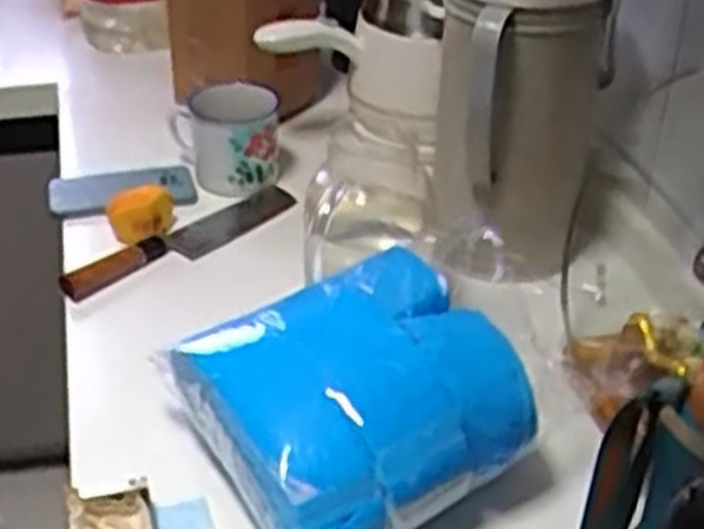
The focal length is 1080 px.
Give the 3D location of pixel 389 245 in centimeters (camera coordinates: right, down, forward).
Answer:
(3.3, -1.7, 98.7)

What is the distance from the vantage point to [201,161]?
4.159 ft

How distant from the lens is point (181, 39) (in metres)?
1.36

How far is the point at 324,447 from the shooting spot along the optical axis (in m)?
0.78

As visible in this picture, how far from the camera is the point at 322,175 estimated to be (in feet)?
3.30

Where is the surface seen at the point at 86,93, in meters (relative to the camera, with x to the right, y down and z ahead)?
(-0.385, -0.248, 1.546)

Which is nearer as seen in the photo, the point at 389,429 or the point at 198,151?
the point at 389,429

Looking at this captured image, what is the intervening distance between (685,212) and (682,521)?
56.3cm

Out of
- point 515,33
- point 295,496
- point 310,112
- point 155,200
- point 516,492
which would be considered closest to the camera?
point 295,496

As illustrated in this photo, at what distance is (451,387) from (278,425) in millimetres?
130

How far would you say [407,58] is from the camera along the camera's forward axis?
1.26 metres

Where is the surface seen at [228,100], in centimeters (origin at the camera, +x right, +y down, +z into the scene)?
(-14.6, -19.4, 127.3)

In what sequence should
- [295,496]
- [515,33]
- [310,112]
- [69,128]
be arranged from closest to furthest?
[295,496] → [515,33] → [310,112] → [69,128]

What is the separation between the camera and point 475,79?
3.355 ft

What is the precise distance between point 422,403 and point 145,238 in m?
0.44

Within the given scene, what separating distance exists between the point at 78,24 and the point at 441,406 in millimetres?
1064

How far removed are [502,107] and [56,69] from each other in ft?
2.60

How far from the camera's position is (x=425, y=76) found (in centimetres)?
124.3

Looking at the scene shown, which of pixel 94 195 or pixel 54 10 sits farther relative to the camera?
pixel 54 10

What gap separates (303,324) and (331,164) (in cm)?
21.0

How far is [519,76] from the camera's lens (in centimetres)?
103.5

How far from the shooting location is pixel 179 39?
136.2 centimetres

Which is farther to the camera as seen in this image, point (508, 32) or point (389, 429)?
point (508, 32)
